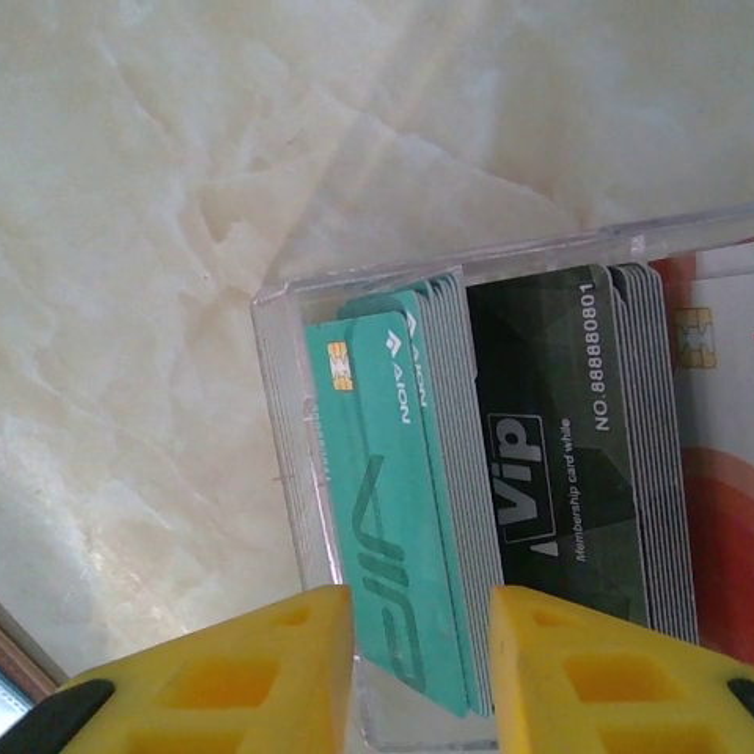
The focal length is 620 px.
tcp to the teal credit card at pixel <373, 428> along the approach axis, how far
Answer in inches. A rough figure will do.
2in
quick check: the teal credit card at pixel <373, 428> left or right of the tool tip
left
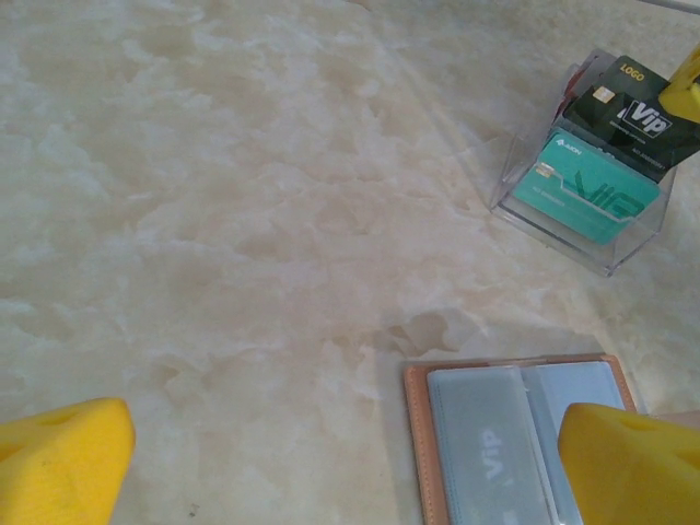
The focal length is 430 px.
tcp to the teal card along the approach axis, how far
Answer in inches. A rough figure will do.
9in
quick check: the brown card holder at pixel <433, 500> left or right of the tool tip
right
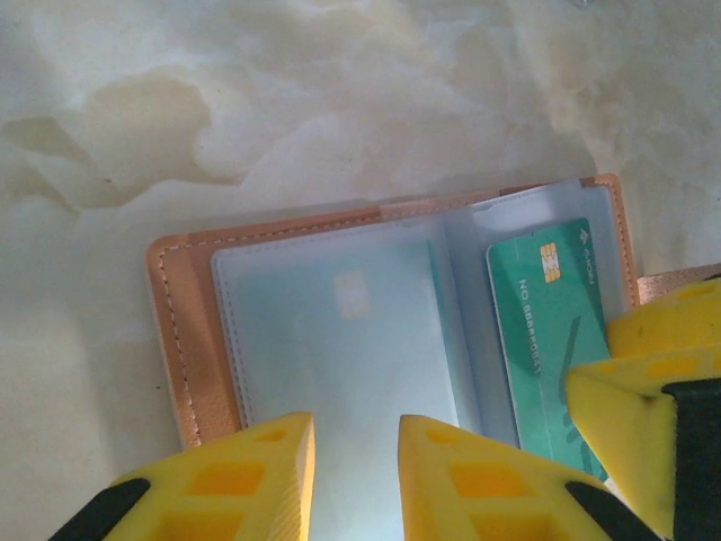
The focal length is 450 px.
tcp to the teal credit card along the approach axis, how far
Answer in inches. A rough figure will do.
2in
quick check: the teal credit card left or right of the tool tip
right
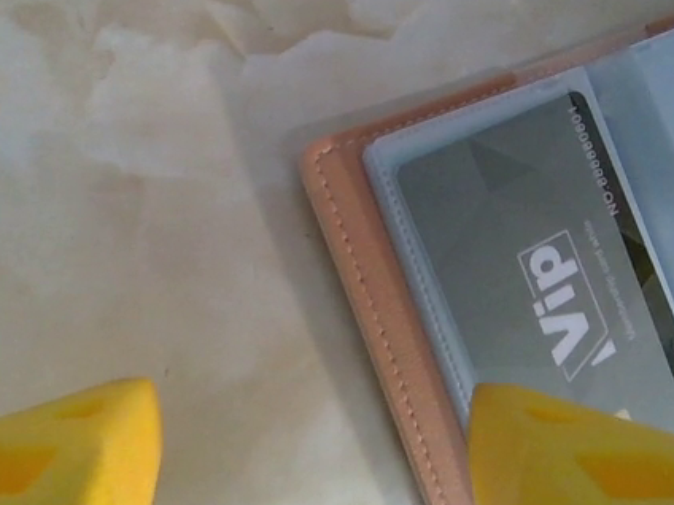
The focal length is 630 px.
tcp to the brown card holder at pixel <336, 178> along the approach axis, how far
Answer in inches. A rough figure will do.
2in
